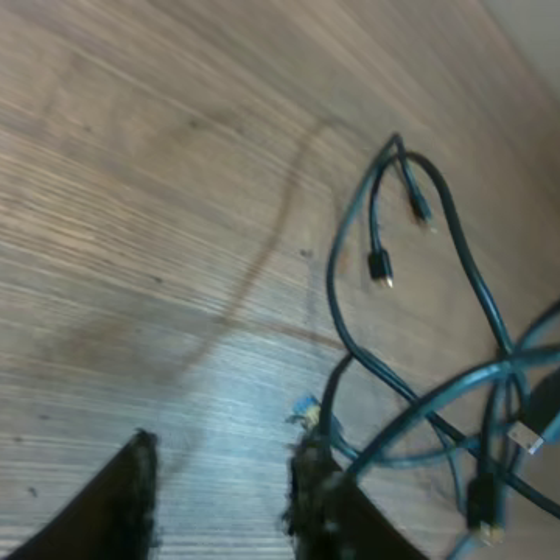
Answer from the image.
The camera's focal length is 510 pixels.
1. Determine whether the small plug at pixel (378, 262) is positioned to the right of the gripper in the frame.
yep
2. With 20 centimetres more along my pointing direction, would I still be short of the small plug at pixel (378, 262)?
yep
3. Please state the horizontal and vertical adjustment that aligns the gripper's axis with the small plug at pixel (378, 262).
right 11.3 centimetres and down 8.7 centimetres
